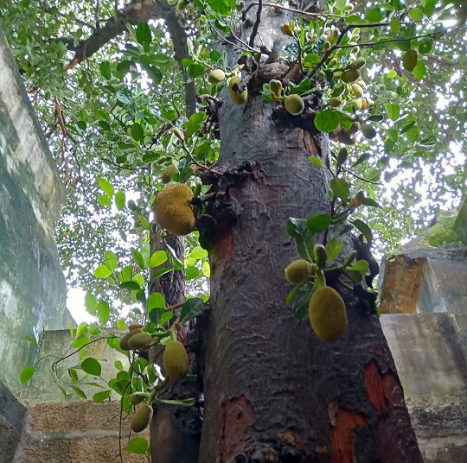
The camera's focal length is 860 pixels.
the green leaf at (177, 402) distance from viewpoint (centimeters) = 289.9
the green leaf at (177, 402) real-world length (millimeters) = 130
